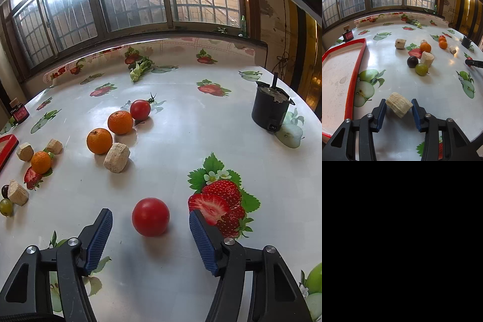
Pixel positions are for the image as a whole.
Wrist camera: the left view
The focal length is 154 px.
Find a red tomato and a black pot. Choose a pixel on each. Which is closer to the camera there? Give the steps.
Red tomato: pixel (150, 216), depth: about 11.0 cm
Black pot: pixel (269, 112), depth: about 15.9 cm
Compare the depths: 11.0 < 15.9
Closer to the camera: red tomato
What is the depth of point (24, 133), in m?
0.312
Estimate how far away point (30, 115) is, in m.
0.390
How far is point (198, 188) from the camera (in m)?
0.148
